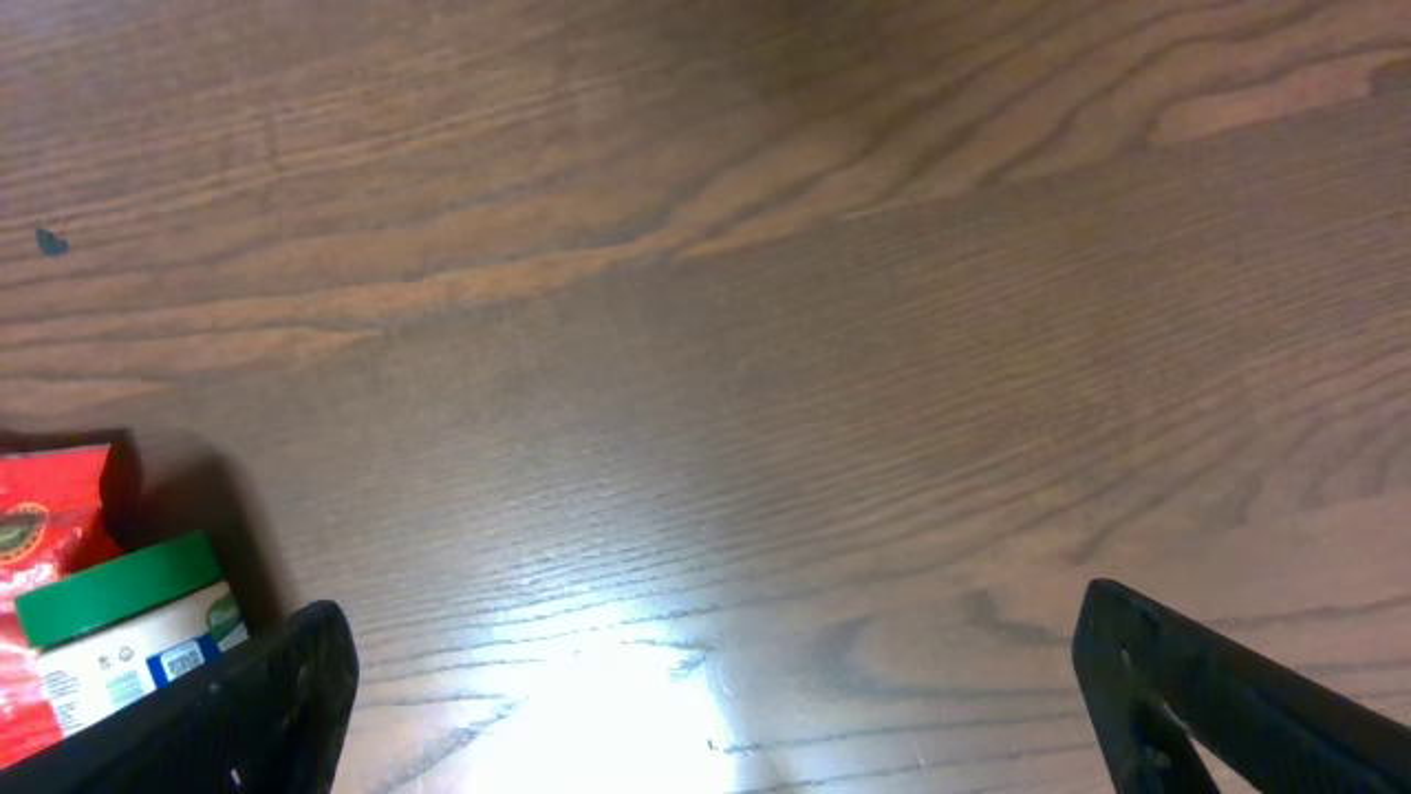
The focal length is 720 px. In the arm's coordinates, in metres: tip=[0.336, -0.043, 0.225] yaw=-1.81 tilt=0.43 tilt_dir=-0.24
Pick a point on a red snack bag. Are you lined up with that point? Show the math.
Red snack bag: pixel (56, 541)
Where the gripper would land: (702, 472)
Offset right in the picture ≈ -0.276 m
Offset up in the picture ≈ -0.028 m
Picture right, in the arm's axes = (cos(yaw), sin(yaw)) = (cos(-1.81), sin(-1.81)) = (-0.237, -0.972)
Picture up, in the arm's axes = (-sin(yaw), cos(yaw)) = (0.972, -0.237)
Move = offset right × picture right + offset up × picture up = -0.276 × (-0.237, -0.972) + (-0.028) × (0.972, -0.237) = (0.038, 0.275) m
New position = tip + move = (0.336, -0.043) + (0.038, 0.275) = (0.374, 0.232) m
Length of the move = √(0.038² + 0.275²) = 0.278 m
Lined up (within 0.02 m)? 0.278 ≥ 0.02, so no
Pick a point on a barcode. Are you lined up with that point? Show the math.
Barcode: pixel (120, 684)
Where the gripper would land: (702, 472)
Offset right in the picture ≈ -0.220 m
Offset up in the picture ≈ -0.075 m
Picture right, in the arm's axes = (cos(yaw), sin(yaw)) = (cos(-1.81), sin(-1.81)) = (-0.237, -0.972)
Picture up, in the arm's axes = (-sin(yaw), cos(yaw)) = (0.972, -0.237)
Move = offset right × picture right + offset up × picture up = -0.220 × (-0.237, -0.972) + (-0.075) × (0.972, -0.237) = (-0.021, 0.232) m
New position = tip + move = (0.336, -0.043) + (-0.021, 0.232) = (0.315, 0.189) m
Length of the move = √((-0.021)² + 0.232²) = 0.233 m
Lined up (within 0.02 m)? 0.233 ≥ 0.02, so no
